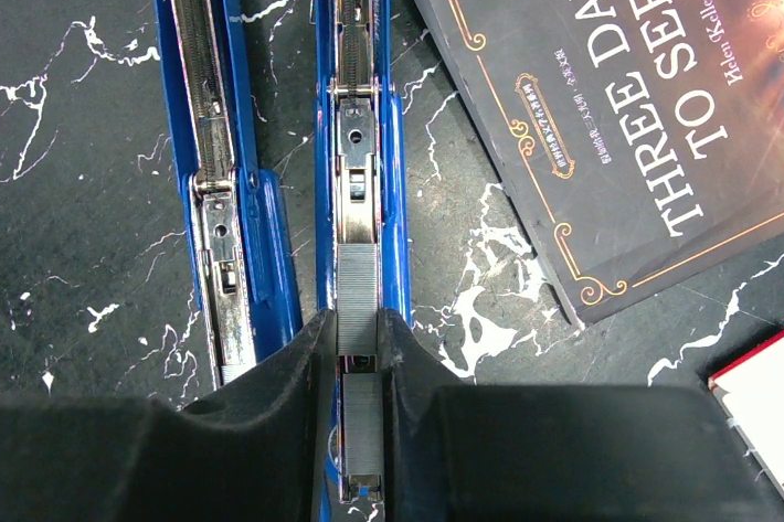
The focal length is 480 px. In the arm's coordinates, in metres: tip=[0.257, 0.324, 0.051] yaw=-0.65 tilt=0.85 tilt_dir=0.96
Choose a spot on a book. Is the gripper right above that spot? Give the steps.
Book: pixel (654, 99)
Spot straight below the gripper: (355, 318)
Gap right in the image ≈ 0.103 m
Gap up in the image ≈ 0.073 m
Image right, in the arm's axes = (cos(yaw), sin(yaw)) = (cos(-0.65), sin(-0.65)) = (0.796, -0.605)
Image up, in the arm's axes = (-sin(yaw), cos(yaw)) = (0.605, 0.796)
Move = gap right · image right + gap up · image up = 0.103 · (0.796, -0.605) + 0.073 · (0.605, 0.796) = (0.126, -0.004) m
Target = tip + move = (0.257, 0.324) + (0.126, -0.004) = (0.383, 0.320) m
Distance to move = √(0.126² + (-0.004)²) = 0.126 m
Lined up (within 0.02 m)? 0.126 ≥ 0.02, so no
